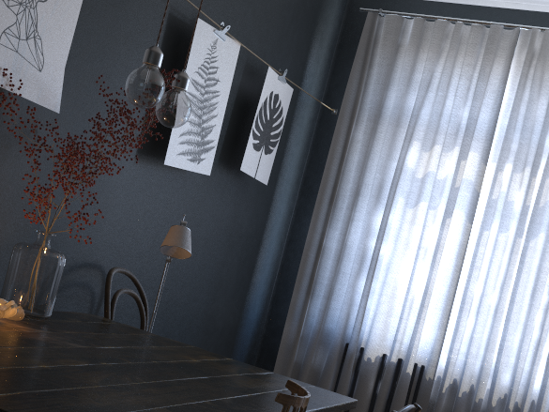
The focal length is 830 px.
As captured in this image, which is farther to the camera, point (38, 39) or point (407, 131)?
point (407, 131)

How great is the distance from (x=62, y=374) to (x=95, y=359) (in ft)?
1.06

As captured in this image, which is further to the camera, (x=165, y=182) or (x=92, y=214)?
(x=165, y=182)

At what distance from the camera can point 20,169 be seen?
9.50 feet

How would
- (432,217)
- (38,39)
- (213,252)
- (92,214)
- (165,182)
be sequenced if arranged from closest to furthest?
(38,39) → (92,214) → (165,182) → (213,252) → (432,217)

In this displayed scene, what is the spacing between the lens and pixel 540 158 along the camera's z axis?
15.7ft

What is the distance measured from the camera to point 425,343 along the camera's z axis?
4.92 m

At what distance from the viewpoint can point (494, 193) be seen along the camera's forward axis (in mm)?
4848

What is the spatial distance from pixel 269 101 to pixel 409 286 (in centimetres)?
140

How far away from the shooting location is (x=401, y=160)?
509 cm

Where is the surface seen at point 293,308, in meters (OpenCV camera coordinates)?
(0.11, 0.64, 5.19)

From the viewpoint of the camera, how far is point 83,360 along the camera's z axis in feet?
7.14

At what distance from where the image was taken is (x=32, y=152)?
2708 mm

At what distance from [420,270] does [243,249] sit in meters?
1.06

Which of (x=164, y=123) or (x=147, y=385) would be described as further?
(x=164, y=123)

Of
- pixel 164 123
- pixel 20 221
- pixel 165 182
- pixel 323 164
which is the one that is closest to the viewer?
pixel 164 123

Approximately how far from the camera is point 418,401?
486cm

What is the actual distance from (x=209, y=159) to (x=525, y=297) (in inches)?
78.3

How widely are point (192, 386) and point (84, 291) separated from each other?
4.34 feet

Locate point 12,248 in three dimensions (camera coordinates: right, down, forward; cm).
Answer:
(-95, 15, 295)

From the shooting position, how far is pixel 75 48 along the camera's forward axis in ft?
9.99

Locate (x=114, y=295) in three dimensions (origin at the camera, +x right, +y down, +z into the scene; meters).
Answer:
(-0.66, 0.37, 3.36)

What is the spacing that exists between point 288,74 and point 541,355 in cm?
211
